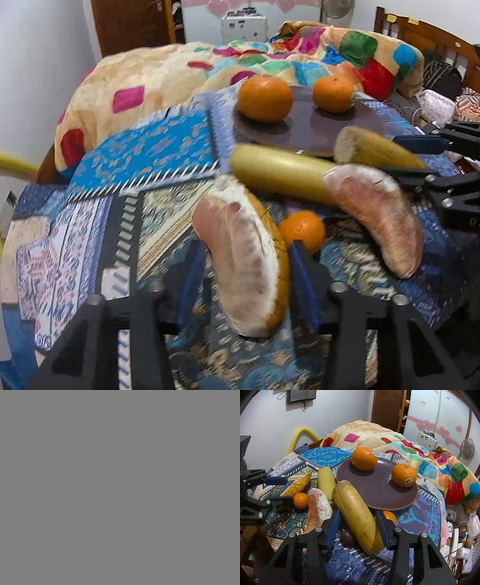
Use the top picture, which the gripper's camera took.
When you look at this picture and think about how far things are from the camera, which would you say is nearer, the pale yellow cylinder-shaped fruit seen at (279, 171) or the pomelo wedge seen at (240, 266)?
the pomelo wedge

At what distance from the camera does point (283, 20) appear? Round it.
154 cm

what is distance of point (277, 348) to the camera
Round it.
10 cm

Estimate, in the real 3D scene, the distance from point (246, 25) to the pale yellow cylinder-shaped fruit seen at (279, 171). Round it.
171 cm

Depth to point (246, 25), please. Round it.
129 cm

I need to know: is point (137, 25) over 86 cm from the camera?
yes

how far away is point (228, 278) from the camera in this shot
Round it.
10 cm

